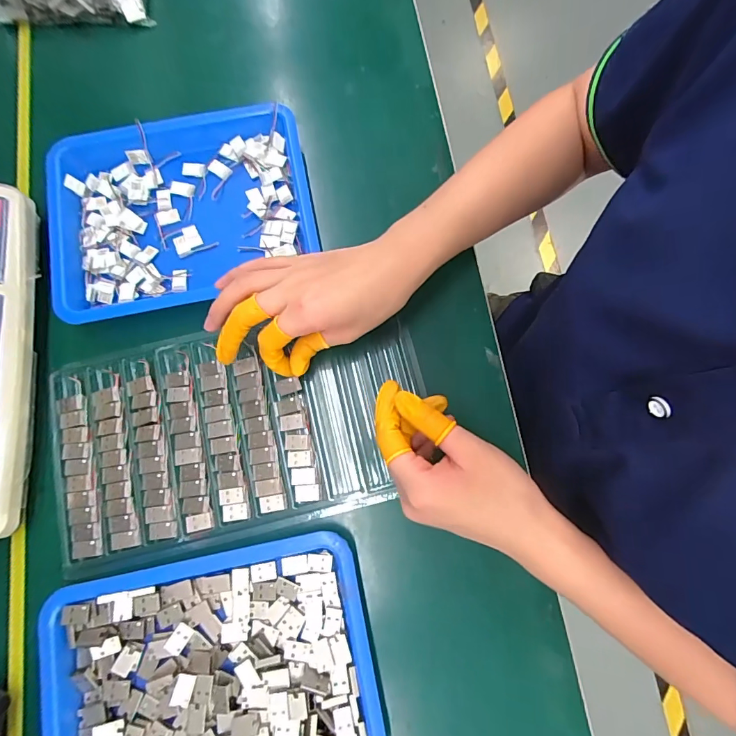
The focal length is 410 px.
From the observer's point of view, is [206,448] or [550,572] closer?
[550,572]

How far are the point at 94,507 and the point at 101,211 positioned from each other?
0.823ft

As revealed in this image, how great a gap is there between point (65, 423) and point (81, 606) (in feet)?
0.441

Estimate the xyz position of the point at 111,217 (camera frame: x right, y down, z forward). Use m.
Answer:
(-0.224, -0.132, 0.363)

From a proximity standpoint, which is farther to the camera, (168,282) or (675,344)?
(168,282)

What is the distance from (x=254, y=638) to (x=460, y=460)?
7.60 inches

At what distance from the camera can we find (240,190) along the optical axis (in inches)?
14.68

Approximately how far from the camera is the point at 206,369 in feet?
1.107

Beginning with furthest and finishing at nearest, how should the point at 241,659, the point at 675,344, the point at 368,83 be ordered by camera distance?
the point at 368,83, the point at 241,659, the point at 675,344

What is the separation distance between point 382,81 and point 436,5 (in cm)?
140.1

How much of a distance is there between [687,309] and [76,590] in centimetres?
39.8

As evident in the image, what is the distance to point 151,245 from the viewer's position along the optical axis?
1.186 feet

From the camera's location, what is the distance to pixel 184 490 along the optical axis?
31.7 cm

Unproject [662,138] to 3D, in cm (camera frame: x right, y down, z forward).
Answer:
(15.7, -12.3, 22.2)

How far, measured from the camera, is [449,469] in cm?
25.1

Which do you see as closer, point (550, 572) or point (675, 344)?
point (675, 344)

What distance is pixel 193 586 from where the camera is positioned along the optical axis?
0.985 feet

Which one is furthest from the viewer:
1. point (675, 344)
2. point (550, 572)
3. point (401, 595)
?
point (401, 595)

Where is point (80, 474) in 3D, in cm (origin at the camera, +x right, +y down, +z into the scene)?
(-22.2, 8.2, 32.0)

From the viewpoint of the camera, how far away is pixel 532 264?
1.187m

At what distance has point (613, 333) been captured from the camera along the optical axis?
8.34 inches

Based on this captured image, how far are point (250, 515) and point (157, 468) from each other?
0.268 feet

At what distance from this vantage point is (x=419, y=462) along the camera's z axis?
0.254 m
